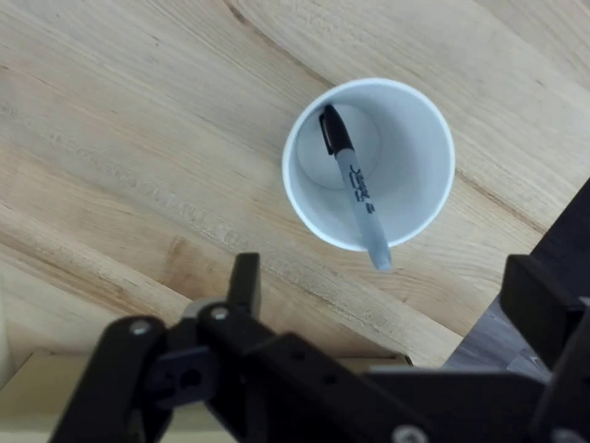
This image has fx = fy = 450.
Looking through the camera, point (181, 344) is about 111 mm away.
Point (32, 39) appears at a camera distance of 300 mm.
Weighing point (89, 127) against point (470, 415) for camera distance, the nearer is point (470, 415).
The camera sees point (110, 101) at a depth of 313 mm.
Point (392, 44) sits 316 mm from the camera.
